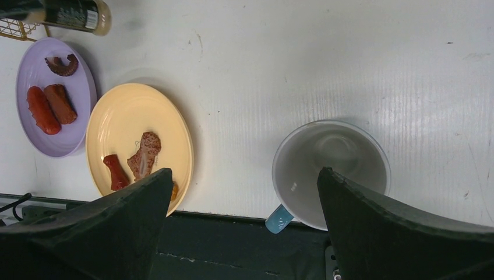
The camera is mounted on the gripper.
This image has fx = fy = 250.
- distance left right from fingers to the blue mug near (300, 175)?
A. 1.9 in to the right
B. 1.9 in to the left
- A
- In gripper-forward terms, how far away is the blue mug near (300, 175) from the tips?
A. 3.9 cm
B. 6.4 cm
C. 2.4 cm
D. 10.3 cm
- A
